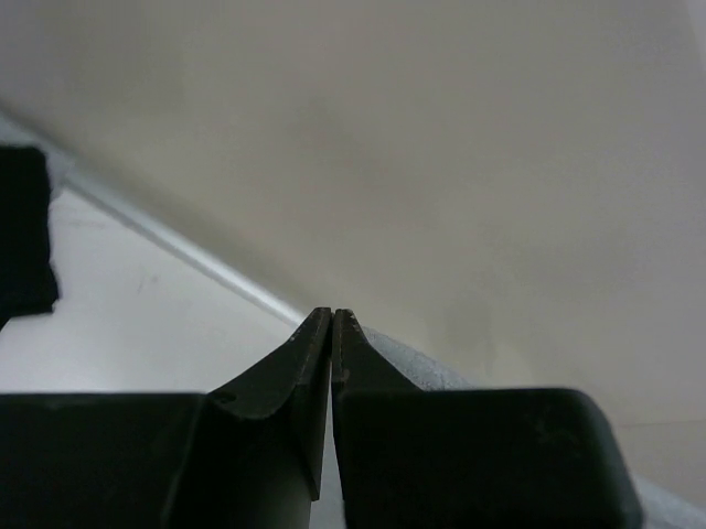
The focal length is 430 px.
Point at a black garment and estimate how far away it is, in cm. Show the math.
Pixel: (22, 230)
Edge pixels: (29, 146), (29, 314)
Apparent span = 314 - 146 = 168 px
Real span ≈ 16.7 cm
Depth = focal length × real span / apparent span = 430 × 16.7 / 168 = 42.7 cm
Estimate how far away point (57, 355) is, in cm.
42.8
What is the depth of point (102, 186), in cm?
51.1
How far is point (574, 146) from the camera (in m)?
0.362
